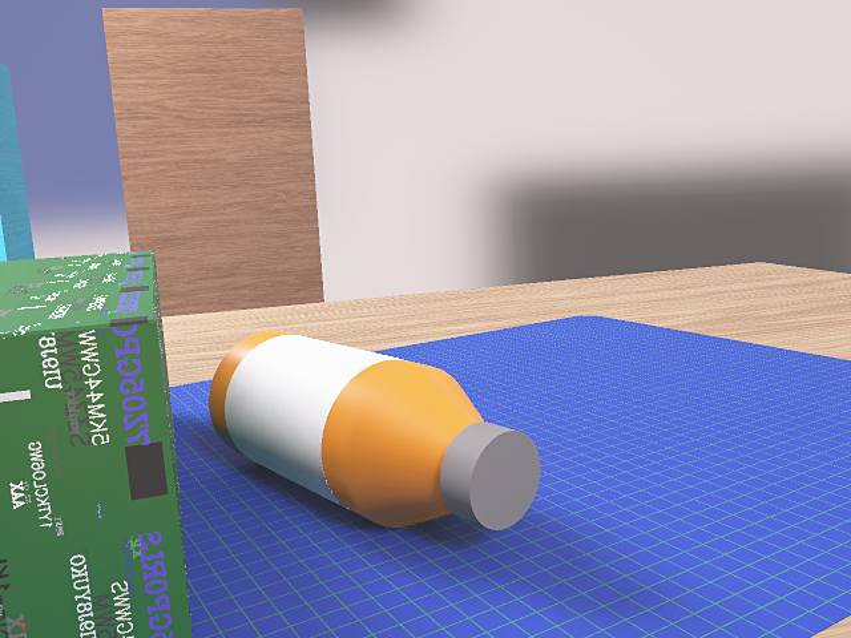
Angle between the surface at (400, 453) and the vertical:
17°
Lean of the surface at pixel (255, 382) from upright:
35°
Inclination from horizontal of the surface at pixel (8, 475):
90°
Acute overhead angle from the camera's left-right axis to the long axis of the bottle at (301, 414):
50°
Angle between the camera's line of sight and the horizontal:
10°
